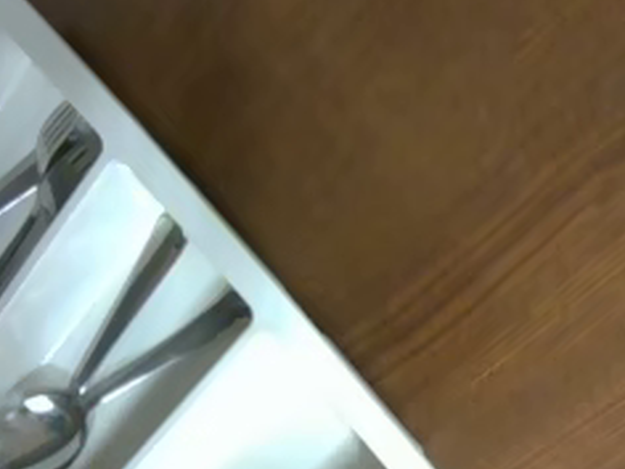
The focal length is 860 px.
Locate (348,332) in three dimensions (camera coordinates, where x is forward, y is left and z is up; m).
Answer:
(0.419, -0.018, -0.048)

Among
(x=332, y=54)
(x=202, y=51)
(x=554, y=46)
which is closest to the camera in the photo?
(x=554, y=46)

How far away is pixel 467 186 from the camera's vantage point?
0.379 metres

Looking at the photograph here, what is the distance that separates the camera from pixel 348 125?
40.3 centimetres

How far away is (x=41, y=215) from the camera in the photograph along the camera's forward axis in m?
0.488

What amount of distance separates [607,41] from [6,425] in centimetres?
37.6

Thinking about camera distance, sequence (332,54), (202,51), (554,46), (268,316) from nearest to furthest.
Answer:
1. (554,46)
2. (268,316)
3. (332,54)
4. (202,51)

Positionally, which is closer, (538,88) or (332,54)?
(538,88)

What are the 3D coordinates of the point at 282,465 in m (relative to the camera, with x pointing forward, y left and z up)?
(0.444, 0.015, -0.119)

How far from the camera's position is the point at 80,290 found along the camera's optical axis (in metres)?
0.477

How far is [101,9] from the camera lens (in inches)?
17.96

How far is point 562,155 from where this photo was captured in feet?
1.171

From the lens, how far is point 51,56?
1.334 ft

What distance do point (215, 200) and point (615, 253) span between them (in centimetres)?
19.8

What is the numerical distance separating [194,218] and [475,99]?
0.430 ft

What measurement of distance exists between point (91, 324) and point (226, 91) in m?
0.150

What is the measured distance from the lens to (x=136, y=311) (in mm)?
472

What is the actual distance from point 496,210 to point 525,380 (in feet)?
0.257

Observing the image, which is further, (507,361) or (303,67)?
(303,67)

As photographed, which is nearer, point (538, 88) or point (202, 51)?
point (538, 88)

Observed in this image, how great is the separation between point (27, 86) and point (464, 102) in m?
0.233

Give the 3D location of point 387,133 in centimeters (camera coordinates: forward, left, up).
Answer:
(39.4, -3.5, 4.5)

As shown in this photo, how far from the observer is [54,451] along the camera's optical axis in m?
0.494
